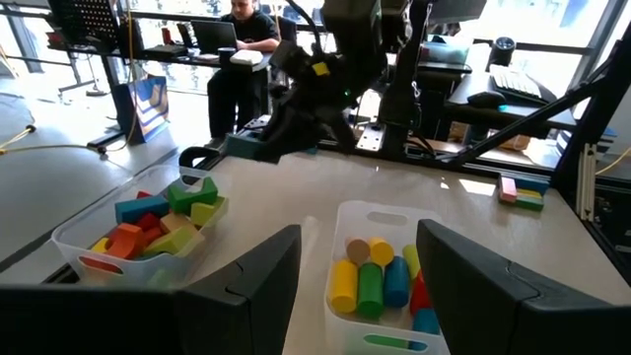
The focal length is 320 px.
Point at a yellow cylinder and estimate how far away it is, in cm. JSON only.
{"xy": [342, 286], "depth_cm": 37.5}
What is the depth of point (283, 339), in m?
0.082
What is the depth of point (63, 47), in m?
2.228
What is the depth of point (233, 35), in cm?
214.2
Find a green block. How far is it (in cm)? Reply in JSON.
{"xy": [182, 198], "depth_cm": 42.7}
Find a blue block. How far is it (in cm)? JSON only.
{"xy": [132, 208], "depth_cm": 41.4}
